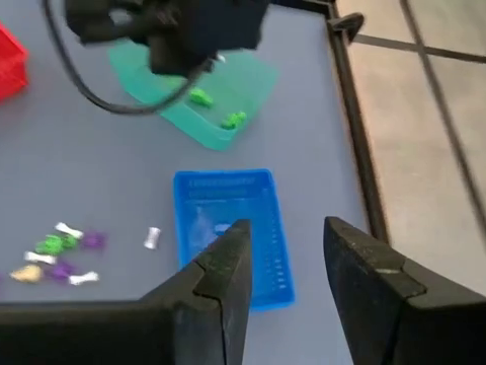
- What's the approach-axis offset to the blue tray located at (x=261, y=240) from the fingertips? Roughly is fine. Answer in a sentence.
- In the gripper's forward direction, the gap from the tips to the blue tray located at (x=261, y=240) measures 25 cm.
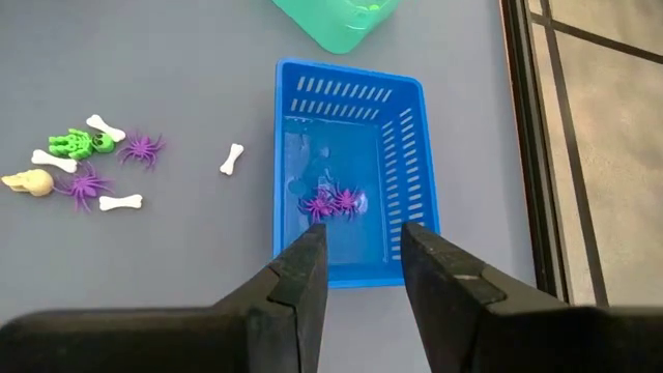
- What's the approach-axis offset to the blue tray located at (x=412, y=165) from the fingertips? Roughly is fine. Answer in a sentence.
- In the gripper's forward direction, the gap from the tips to the blue tray located at (x=412, y=165) measures 15 cm.
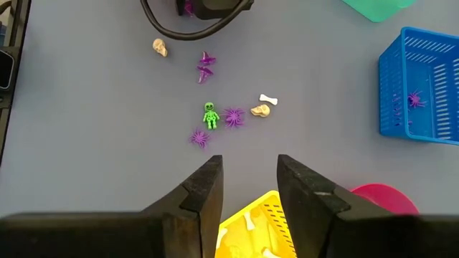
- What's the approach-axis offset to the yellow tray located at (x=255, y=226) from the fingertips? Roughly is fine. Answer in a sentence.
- In the gripper's forward direction, the gap from the tips to the yellow tray located at (x=255, y=226) measures 13 cm.
